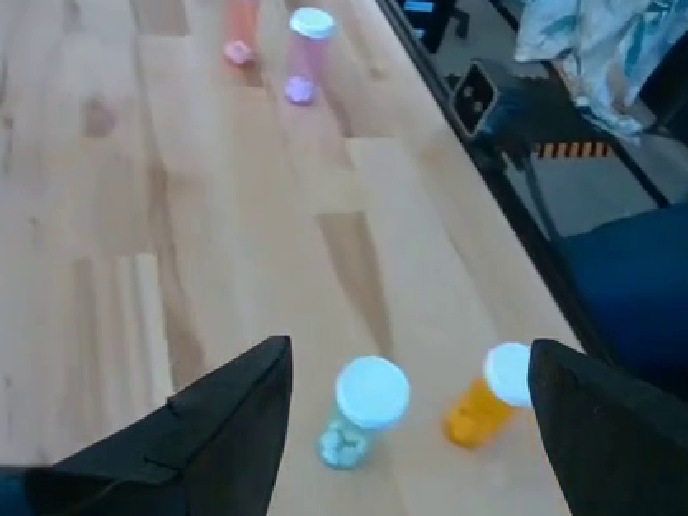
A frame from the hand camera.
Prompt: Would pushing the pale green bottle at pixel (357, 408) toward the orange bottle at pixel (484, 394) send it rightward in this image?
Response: yes

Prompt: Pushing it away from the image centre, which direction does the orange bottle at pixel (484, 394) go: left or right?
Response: right

